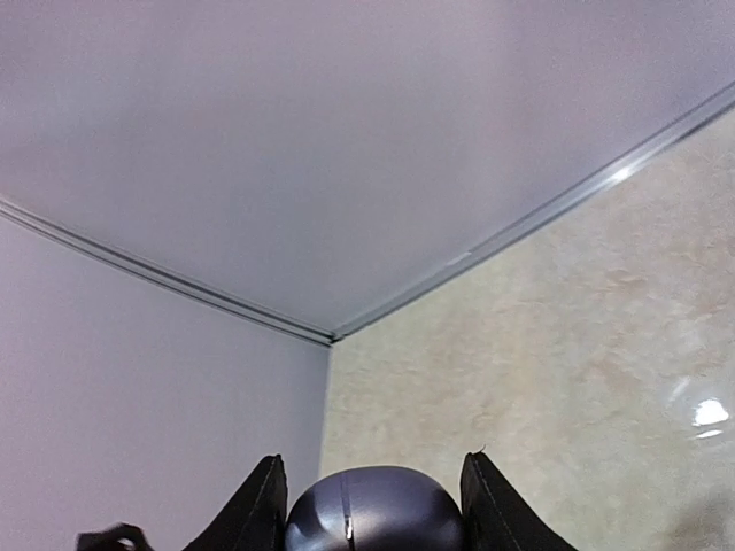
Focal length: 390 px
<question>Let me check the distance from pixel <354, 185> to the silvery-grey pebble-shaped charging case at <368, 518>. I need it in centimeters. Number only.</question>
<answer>45.2</answer>
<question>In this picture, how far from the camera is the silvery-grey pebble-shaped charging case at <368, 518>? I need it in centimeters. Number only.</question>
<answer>7.4</answer>
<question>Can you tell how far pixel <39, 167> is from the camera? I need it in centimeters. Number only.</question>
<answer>45.8</answer>
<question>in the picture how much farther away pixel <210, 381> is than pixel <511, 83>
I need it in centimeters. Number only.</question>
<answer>32.9</answer>
